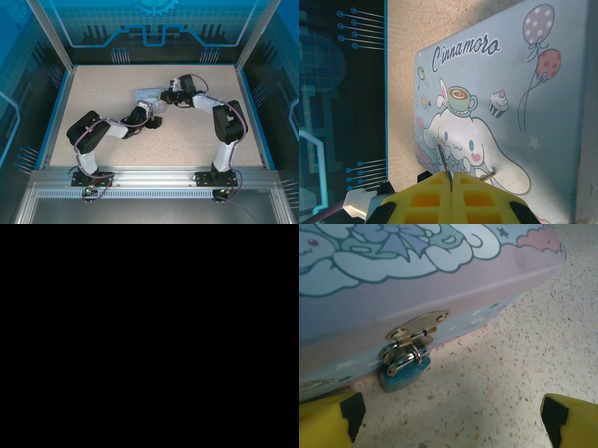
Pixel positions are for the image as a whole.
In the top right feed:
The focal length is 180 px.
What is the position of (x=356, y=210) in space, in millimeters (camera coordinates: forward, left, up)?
(149, 77, -80)

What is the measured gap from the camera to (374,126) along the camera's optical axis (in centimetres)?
69.5

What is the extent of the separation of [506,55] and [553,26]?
0.094 feet

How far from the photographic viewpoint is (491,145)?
0.124m

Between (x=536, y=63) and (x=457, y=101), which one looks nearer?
(x=536, y=63)

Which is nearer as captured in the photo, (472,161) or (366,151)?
(472,161)

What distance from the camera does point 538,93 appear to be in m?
0.094

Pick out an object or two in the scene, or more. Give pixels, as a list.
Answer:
- key (442,158)

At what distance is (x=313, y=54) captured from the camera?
56.0 centimetres

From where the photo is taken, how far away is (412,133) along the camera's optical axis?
0.441 meters

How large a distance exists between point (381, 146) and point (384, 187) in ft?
1.976

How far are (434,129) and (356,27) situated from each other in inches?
23.38

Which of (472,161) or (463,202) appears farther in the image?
(472,161)

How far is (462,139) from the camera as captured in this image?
0.151 metres

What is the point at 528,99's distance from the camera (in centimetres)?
9.9

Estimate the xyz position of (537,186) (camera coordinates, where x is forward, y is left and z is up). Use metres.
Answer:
(0.097, -0.048, -0.039)

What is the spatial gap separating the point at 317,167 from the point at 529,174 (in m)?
0.731

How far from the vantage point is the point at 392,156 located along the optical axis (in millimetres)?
605
